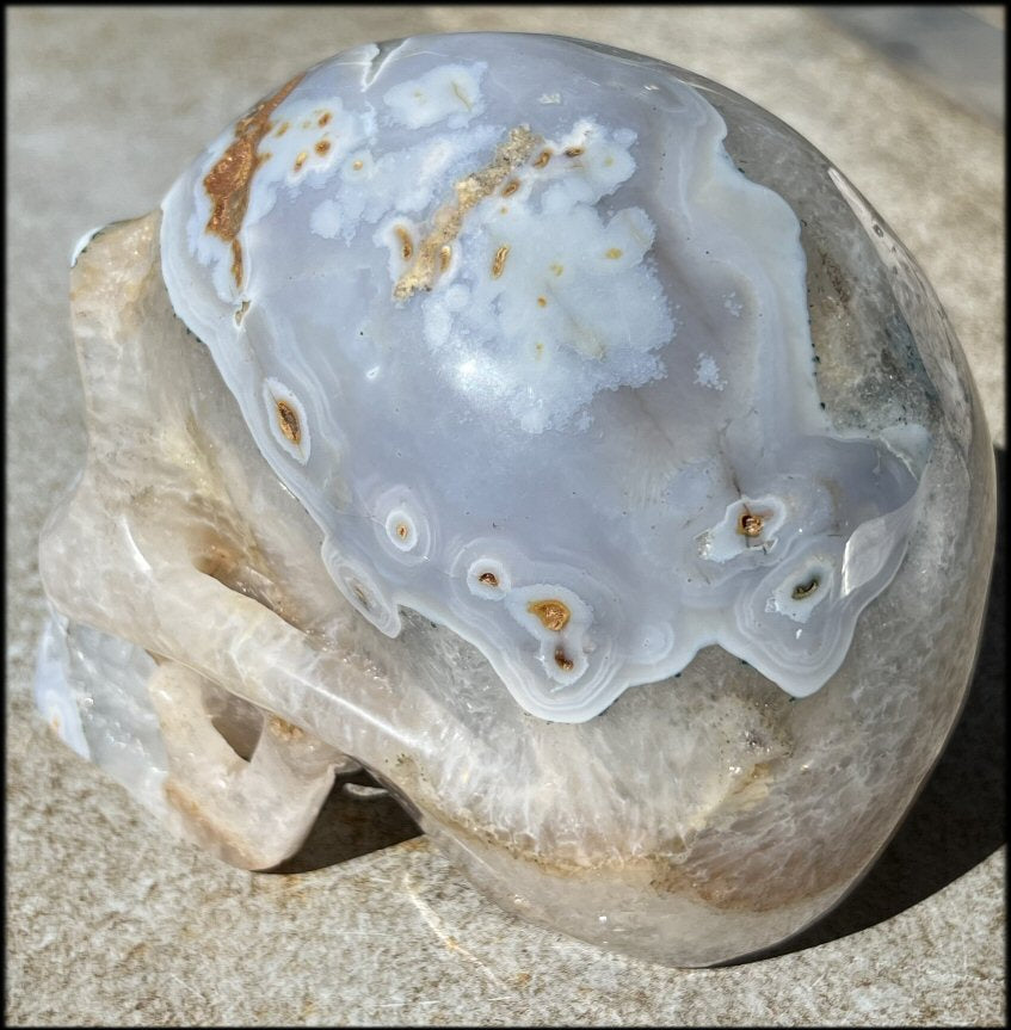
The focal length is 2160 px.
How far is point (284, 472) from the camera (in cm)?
30.7
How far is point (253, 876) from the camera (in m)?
0.355
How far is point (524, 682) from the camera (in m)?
0.297
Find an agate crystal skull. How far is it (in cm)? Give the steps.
Position in the image: (524, 493)
Edge pixels: (73, 285), (961, 694)
Apparent size = sqrt((961 - 73)**2 + (694 - 285)**2) = 978 px
Physical size ~ 13.5 cm
Distance = focal length * physical size / apparent size = 2160 * 13.5 / 978 = 29.8 cm
